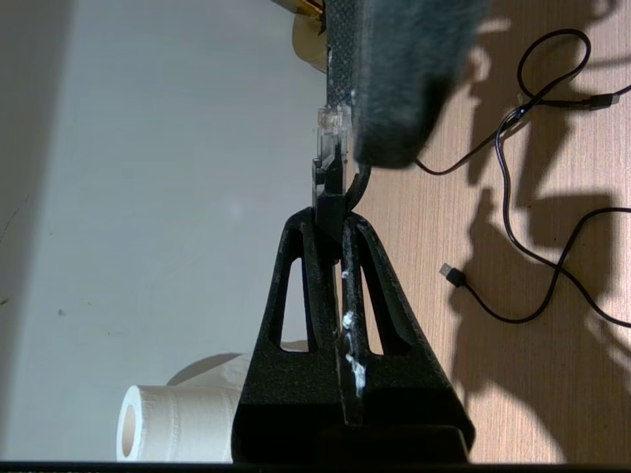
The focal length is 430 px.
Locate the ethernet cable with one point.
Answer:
[330, 147]

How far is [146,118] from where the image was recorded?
0.446 metres

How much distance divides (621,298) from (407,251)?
214mm

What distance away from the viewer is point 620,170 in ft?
1.212

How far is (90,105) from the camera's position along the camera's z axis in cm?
40.9

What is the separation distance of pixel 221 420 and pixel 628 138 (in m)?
0.420

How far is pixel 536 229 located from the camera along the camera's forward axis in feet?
1.348

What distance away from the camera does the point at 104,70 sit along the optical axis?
0.420m

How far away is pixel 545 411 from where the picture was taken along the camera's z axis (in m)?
0.378

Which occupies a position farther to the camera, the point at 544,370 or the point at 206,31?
the point at 206,31

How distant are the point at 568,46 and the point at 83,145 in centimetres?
47.5

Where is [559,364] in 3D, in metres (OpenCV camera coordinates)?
(0.209, 0.110, 0.377)

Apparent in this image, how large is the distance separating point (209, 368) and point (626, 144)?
1.491ft

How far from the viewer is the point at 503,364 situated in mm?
411

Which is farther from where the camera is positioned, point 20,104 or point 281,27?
point 281,27

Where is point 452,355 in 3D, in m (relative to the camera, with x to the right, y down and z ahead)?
(0.140, 0.124, 0.449)

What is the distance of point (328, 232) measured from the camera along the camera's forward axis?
12.5cm

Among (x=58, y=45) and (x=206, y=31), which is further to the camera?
(x=206, y=31)
